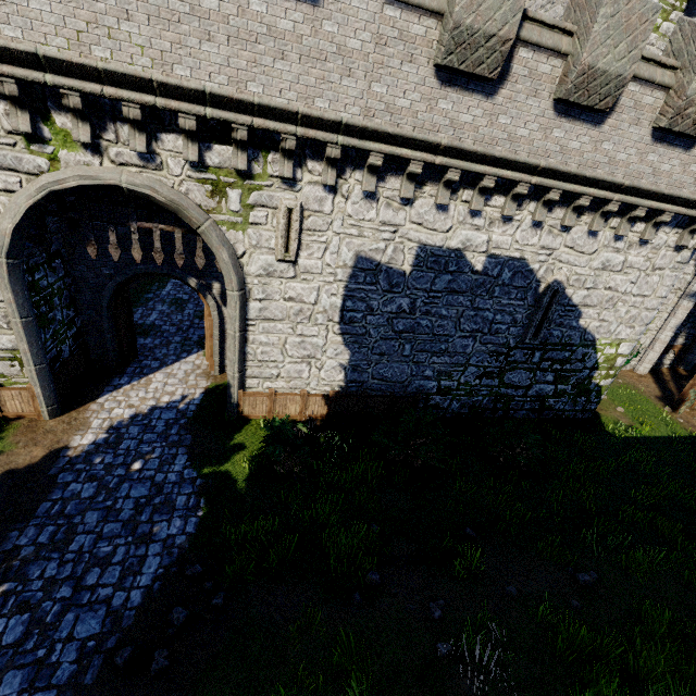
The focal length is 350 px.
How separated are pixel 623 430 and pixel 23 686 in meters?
18.7

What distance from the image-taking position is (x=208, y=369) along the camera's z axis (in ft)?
43.2

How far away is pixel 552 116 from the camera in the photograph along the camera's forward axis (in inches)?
320

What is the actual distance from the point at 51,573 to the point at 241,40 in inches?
417

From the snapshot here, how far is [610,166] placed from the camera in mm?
8984

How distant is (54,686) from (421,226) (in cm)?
1134

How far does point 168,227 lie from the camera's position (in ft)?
28.6

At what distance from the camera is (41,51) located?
5.97 metres

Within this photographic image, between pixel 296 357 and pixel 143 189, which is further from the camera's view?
pixel 296 357

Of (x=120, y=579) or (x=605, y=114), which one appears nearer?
(x=120, y=579)

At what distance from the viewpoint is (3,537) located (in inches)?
275

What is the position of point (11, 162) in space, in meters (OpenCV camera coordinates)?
(-6.82, -3.76, 7.05)

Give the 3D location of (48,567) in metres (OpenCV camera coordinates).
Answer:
(-5.75, 4.20, 6.68)

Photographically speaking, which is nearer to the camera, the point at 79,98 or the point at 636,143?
the point at 79,98

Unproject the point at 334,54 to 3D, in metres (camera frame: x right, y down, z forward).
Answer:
(-0.27, -5.71, 6.79)

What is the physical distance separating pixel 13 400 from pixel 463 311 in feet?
42.7

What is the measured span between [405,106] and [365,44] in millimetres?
1328

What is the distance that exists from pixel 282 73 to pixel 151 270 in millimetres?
6827

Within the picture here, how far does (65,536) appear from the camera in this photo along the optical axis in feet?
23.6

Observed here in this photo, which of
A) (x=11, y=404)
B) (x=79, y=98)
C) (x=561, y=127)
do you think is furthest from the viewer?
(x=11, y=404)

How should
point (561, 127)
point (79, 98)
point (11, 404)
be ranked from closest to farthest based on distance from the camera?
point (79, 98), point (561, 127), point (11, 404)

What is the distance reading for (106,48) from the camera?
6.14 metres

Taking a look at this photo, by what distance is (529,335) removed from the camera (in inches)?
462
